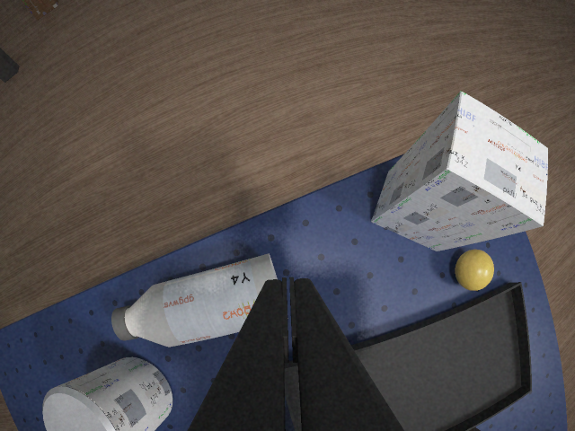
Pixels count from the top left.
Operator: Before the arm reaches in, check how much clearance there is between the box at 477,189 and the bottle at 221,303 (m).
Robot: 0.098
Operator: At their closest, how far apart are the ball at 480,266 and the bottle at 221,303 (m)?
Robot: 0.161
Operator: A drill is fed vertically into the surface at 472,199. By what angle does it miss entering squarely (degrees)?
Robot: 90
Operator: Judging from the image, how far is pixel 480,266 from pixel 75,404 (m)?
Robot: 0.333
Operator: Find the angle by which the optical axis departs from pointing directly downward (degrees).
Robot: 12
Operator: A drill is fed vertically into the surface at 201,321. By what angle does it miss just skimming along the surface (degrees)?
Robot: 67
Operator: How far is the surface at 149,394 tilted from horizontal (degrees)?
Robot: 90
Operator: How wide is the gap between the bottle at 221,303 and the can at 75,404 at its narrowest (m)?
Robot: 0.022
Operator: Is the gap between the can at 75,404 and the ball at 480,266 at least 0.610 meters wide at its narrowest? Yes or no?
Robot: no
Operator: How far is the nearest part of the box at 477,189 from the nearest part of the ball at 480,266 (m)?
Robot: 0.019
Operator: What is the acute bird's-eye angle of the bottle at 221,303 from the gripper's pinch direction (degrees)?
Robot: 14
